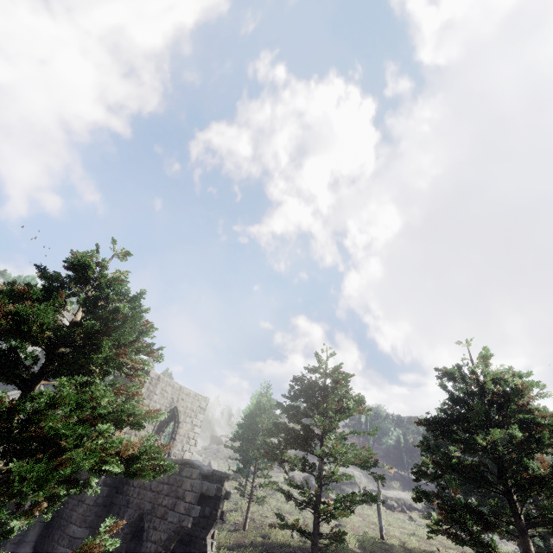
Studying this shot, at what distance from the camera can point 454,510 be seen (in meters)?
8.36

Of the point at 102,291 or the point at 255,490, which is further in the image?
the point at 255,490

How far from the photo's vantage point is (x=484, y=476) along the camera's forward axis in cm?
712

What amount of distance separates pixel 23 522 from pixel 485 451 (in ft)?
35.8

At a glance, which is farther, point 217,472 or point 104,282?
point 217,472

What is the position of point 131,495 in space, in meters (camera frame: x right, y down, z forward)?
(-7.59, 11.48, 14.49)

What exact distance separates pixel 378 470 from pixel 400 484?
4696 millimetres

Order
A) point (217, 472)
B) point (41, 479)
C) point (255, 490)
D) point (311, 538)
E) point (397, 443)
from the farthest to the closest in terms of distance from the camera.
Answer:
point (397, 443)
point (255, 490)
point (217, 472)
point (311, 538)
point (41, 479)

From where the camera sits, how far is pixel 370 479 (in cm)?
5366

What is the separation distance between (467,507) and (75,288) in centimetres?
1232

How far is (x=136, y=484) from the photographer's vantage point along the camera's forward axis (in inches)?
582

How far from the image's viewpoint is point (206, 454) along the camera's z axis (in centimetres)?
6962

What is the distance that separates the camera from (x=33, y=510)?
5934 millimetres

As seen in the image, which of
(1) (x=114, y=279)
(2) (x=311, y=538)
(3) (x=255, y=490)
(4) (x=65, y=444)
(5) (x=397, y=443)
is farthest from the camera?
(5) (x=397, y=443)

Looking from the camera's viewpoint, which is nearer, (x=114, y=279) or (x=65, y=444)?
(x=65, y=444)

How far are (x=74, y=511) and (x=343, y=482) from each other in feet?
119

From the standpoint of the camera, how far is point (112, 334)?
591cm

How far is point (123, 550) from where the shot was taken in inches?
517

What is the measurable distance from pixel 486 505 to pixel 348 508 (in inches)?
457

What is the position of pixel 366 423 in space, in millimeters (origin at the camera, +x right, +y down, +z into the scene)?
(23696, 38662, 72562)

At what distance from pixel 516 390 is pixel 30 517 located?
12.5 meters

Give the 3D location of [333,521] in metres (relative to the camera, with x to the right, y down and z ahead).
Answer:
(5.42, 23.10, 26.08)

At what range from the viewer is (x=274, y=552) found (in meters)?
17.2
